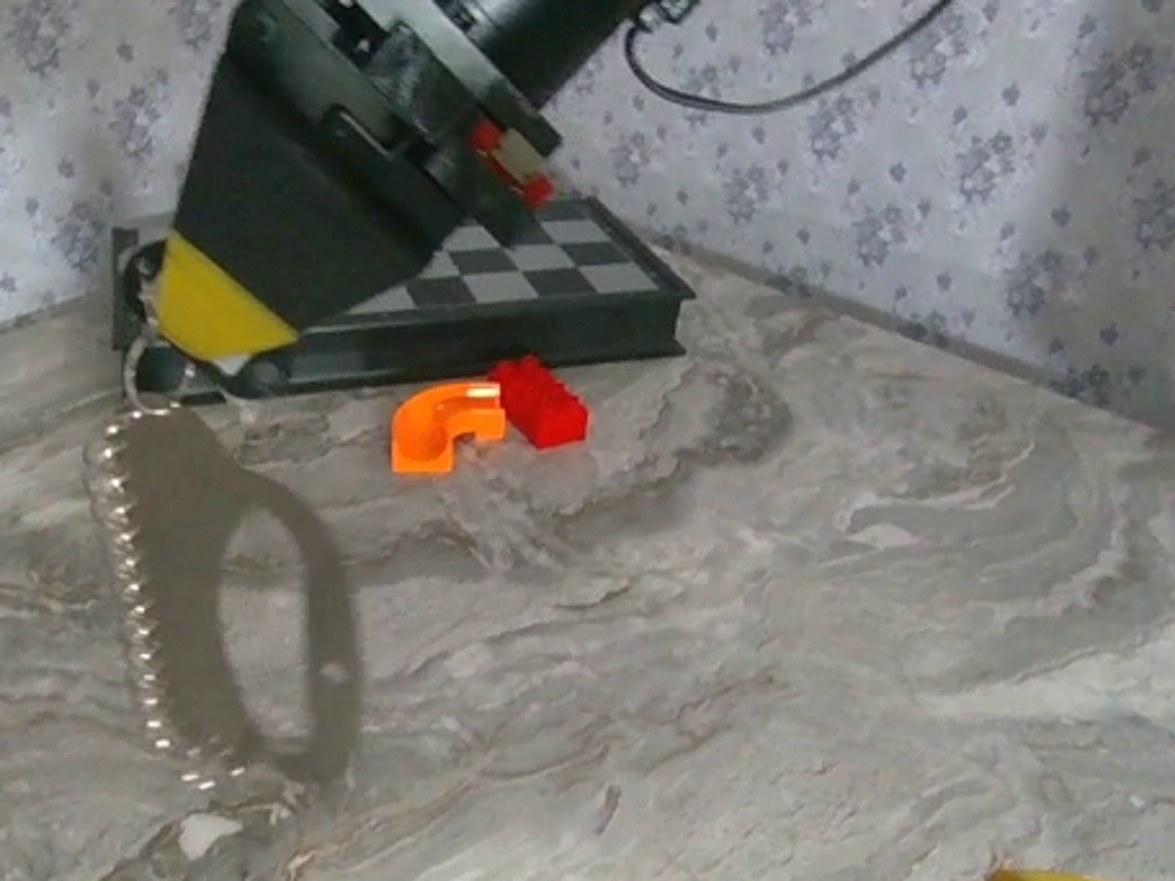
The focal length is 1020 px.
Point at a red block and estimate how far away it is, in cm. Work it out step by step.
Position in the image: (544, 410)
Opposite edges: (517, 425), (560, 382)
Span in the image = sqrt((560 - 517)**2 + (425 - 382)**2) = 61 px
True span ~ 3.5 cm
Depth = focal length * true span / span in the image = 1020 * 3.5 / 61 = 58.5 cm
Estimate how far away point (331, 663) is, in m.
0.432
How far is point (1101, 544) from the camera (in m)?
0.514
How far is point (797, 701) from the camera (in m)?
0.422
